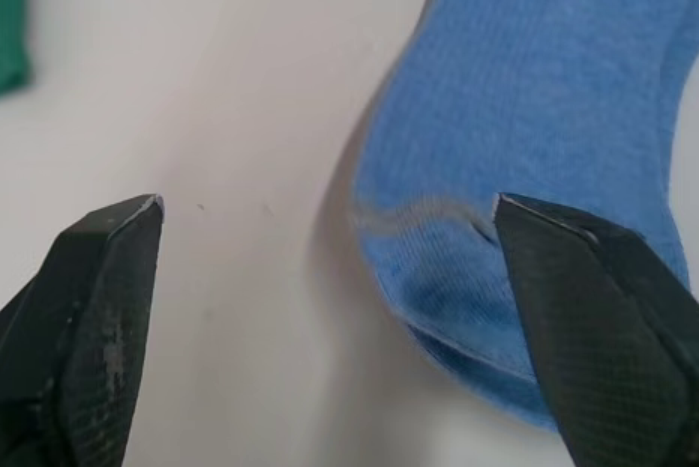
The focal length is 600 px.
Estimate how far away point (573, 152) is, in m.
0.17
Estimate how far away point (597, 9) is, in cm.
20.5
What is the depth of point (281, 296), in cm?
15.0
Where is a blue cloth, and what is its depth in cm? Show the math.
Location: (540, 74)
Edges: (391, 79), (667, 161)
Apparent span = sqrt((667 - 391)^2 + (161 - 79)^2) = 288 px
Physical span ≈ 8.6 cm
Depth = focal length * physical span / apparent span = 600 * 8.6 / 288 = 17.9 cm
